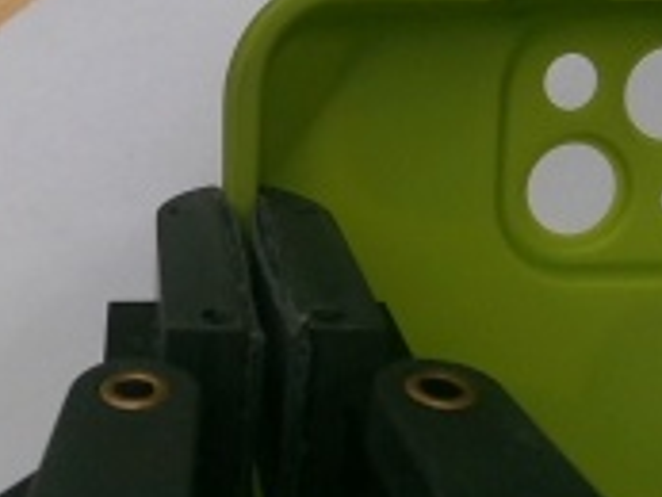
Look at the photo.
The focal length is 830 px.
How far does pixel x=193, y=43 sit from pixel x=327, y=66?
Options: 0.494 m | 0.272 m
0.272 m
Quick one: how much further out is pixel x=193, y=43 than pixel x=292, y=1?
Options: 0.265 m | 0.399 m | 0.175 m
0.265 m
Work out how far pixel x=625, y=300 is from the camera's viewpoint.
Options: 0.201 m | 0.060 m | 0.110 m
0.110 m
